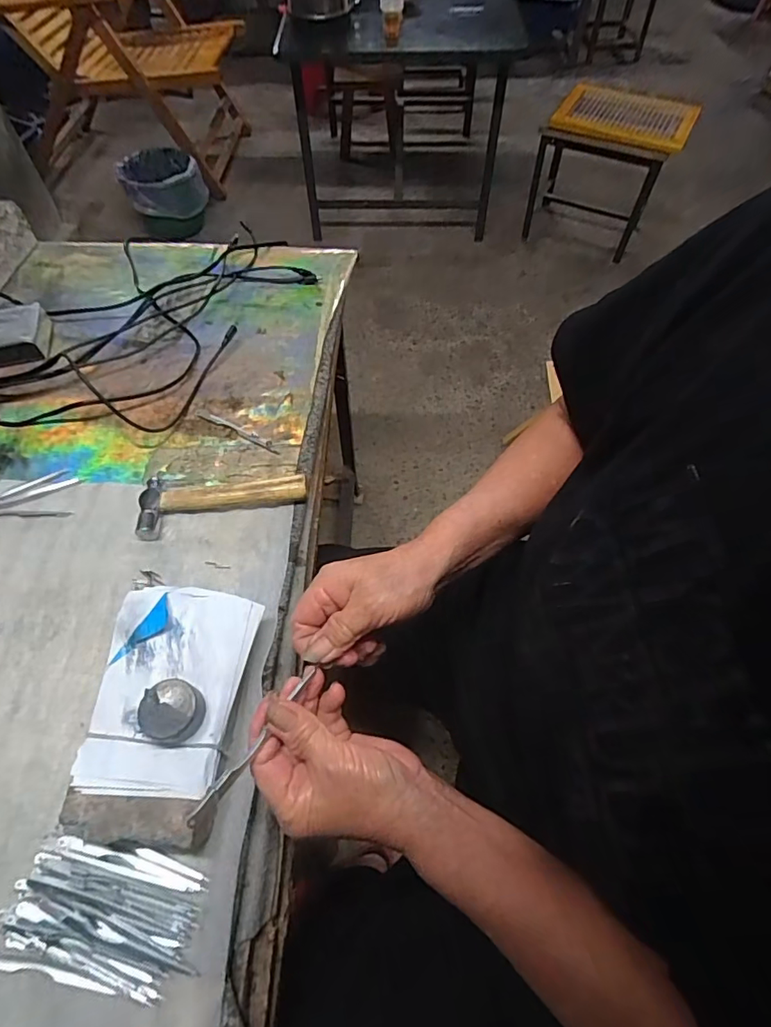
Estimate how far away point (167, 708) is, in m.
0.334
